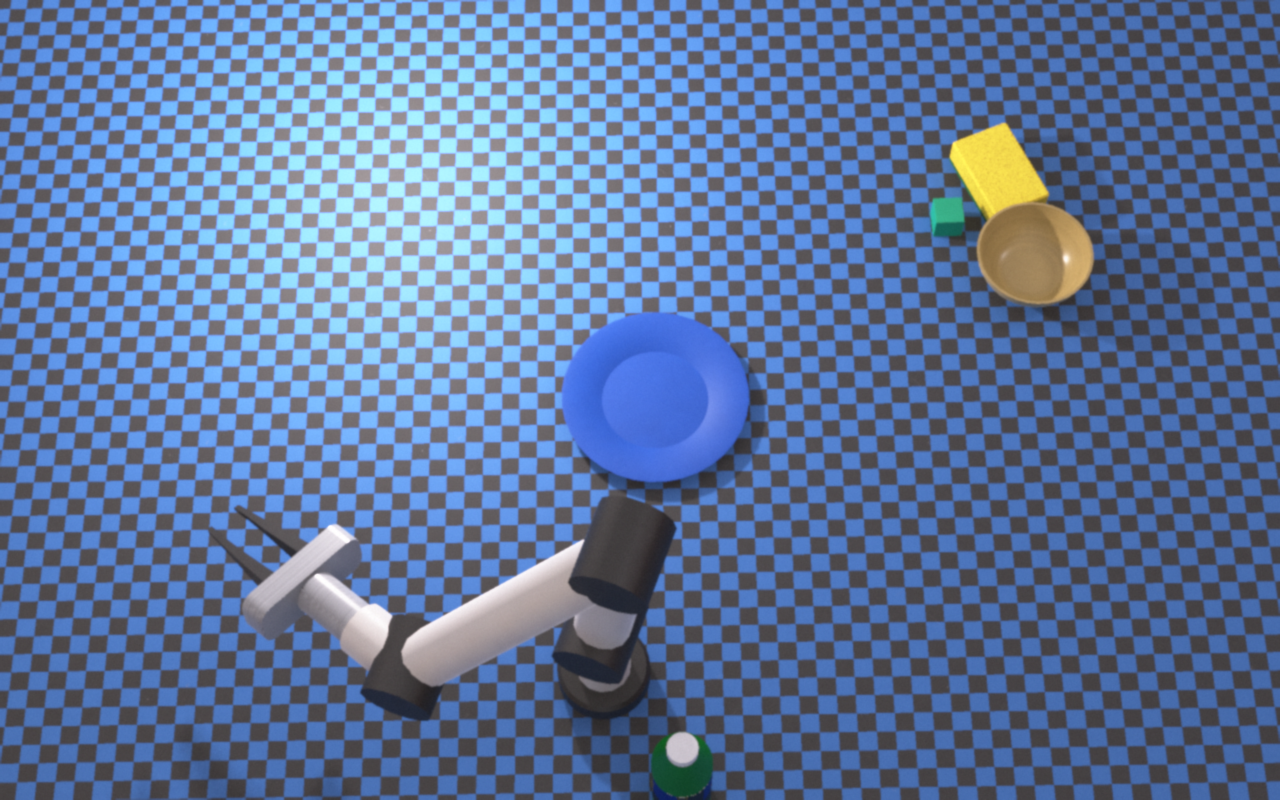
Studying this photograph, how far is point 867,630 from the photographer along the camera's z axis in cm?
220.2

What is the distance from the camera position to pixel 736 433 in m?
2.285

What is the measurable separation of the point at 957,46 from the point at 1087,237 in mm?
320

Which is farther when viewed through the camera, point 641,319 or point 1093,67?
point 1093,67

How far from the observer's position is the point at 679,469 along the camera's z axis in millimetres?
2269

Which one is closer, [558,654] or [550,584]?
[550,584]

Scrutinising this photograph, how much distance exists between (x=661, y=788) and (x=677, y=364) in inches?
20.34

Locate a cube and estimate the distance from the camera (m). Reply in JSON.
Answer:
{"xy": [947, 217], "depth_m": 2.376}

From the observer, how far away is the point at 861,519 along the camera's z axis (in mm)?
2255

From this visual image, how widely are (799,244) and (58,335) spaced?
847 millimetres

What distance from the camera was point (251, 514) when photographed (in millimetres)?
2149

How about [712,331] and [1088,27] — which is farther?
[1088,27]

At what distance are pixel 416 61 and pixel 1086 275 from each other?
32.76 inches

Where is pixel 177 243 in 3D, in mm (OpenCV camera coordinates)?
(-533, -180, 2410)

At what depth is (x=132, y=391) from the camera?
233.1cm

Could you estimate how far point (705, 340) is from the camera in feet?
7.661

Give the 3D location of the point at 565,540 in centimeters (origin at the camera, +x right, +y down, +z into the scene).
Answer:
(-8.0, 15.1, 224.9)

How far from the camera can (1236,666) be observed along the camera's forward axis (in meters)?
2.181

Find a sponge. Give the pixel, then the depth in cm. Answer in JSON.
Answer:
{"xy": [996, 171], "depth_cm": 239.5}
